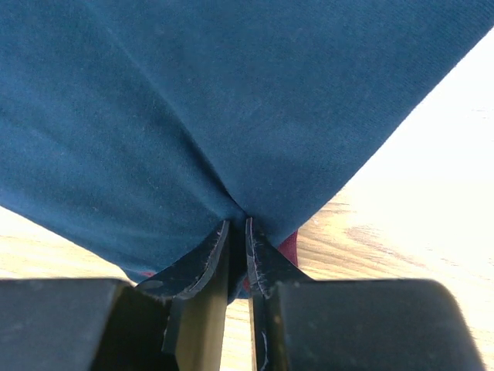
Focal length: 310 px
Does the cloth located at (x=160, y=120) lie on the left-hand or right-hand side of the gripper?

left

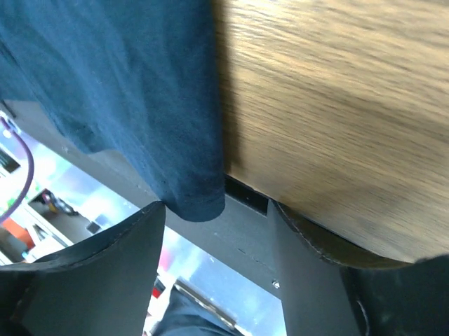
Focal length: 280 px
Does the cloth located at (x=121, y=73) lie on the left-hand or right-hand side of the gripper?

left

